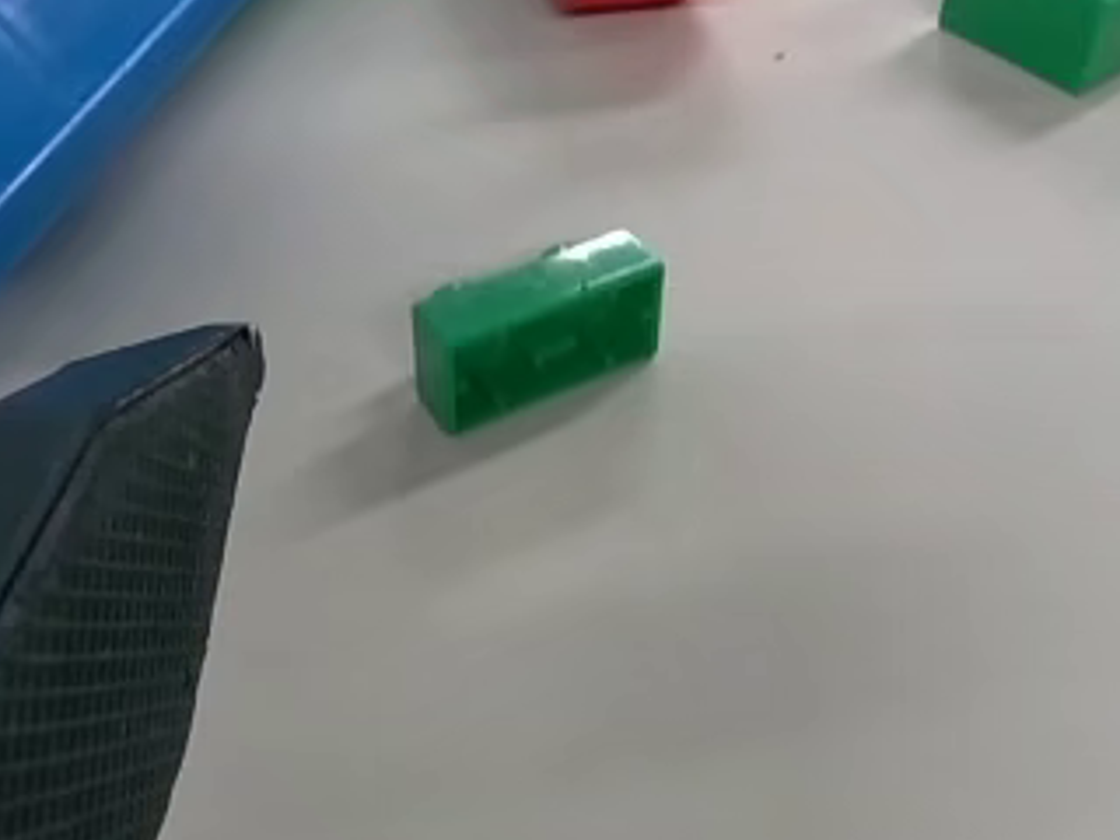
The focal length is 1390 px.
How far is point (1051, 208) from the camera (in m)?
0.22
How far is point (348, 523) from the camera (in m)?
0.16
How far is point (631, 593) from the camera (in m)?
0.16
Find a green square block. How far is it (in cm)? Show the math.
Pixel: (554, 323)
Edge pixels: (418, 372), (663, 277)
Size in pixels = sqrt((663 - 418)^2 + (372 - 277)^2) = 263 px
Real size: about 3.3 cm
Depth = focal length * real size / size in pixels = 1390 * 3.3 / 263 = 17.4 cm
